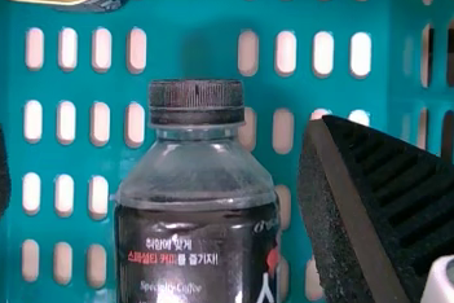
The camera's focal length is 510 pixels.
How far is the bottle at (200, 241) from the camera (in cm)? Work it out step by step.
Actual span ≈ 6.1 cm
Edges: (117, 241), (278, 241)
Span in the image = 278 - 117 = 161 px
Distance from the camera = focal length · actual span / span in the image = 510 · 6.1 / 161 = 19.3 cm
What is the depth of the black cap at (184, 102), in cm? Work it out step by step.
Actual span ≈ 3.7 cm
Edges: (149, 102), (242, 102)
Span in the image = 242 - 149 = 93 px
Distance from the camera = focal length · actual span / span in the image = 510 · 3.7 / 93 = 20.3 cm
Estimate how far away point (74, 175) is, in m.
0.258
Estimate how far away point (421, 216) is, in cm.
8.4
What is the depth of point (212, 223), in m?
0.181
